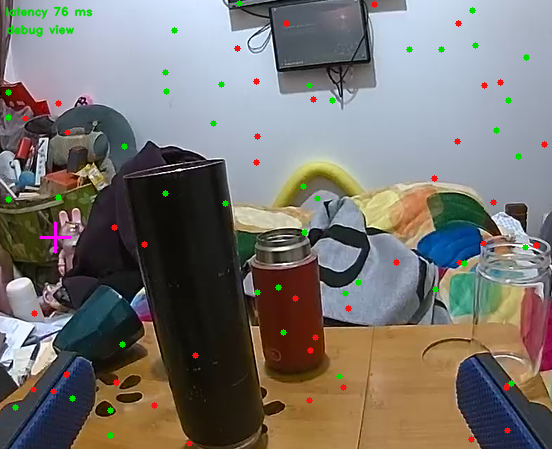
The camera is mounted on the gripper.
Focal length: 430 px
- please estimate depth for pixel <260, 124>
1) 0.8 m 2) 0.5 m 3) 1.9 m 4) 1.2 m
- 3
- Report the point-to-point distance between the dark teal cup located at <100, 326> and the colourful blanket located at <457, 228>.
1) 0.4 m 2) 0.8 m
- 2
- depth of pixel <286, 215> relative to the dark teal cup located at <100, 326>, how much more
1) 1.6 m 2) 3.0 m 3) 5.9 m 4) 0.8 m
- 4
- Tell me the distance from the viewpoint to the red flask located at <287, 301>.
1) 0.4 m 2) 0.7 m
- 1
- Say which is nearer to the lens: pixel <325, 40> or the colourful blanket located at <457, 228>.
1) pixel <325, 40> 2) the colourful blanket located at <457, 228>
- 2
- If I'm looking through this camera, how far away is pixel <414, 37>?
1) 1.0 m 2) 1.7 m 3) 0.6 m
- 2
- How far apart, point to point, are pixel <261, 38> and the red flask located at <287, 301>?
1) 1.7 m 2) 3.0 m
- 1
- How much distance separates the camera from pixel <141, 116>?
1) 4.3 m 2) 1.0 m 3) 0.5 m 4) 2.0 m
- 4
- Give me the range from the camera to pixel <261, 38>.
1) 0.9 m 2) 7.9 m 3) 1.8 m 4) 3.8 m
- 3
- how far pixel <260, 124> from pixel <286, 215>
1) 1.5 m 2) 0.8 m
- 2
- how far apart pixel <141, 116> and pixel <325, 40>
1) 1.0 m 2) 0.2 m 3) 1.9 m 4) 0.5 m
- 1
